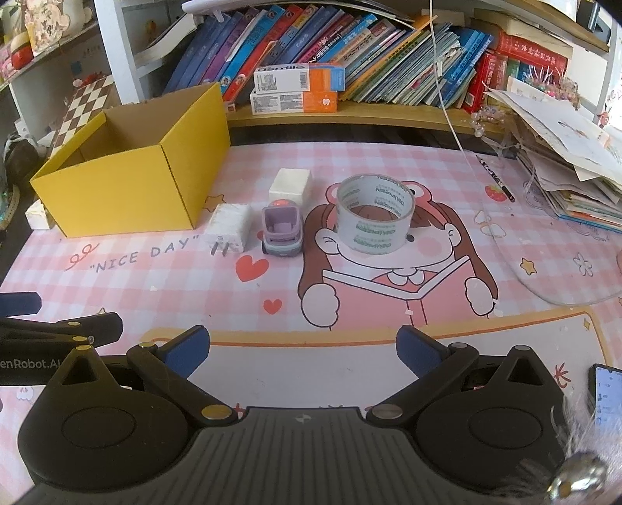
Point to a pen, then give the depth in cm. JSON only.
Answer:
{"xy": [495, 176], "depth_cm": 37.3}

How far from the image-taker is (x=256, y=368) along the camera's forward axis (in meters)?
0.22

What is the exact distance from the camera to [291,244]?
27.6 centimetres

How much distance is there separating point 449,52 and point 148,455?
60.5cm

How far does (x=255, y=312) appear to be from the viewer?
25.4cm

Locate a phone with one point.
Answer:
(606, 392)

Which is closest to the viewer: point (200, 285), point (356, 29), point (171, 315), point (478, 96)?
point (171, 315)

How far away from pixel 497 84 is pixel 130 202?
669 mm

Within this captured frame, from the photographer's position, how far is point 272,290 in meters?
0.27

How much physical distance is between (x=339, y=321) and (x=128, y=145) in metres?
0.48

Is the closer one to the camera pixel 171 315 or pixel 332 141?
pixel 171 315

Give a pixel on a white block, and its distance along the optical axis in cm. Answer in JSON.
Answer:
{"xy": [291, 185], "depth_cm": 32.4}

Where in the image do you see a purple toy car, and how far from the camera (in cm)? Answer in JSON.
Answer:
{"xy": [281, 228], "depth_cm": 28.0}

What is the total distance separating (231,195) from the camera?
0.37 m

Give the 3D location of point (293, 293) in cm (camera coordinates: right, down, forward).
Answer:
(-0.8, 3.2, 26.5)

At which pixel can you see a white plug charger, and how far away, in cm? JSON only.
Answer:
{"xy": [229, 227], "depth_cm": 28.9}

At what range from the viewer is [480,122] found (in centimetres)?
41.5

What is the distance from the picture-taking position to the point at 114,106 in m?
0.41

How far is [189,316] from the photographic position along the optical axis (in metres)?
0.25

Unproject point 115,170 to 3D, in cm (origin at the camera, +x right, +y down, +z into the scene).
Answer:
(-19.9, -9.5, 25.4)

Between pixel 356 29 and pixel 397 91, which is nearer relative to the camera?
pixel 356 29

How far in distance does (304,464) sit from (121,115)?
1.816 ft

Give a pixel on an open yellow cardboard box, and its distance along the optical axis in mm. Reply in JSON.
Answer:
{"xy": [128, 183], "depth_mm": 268}
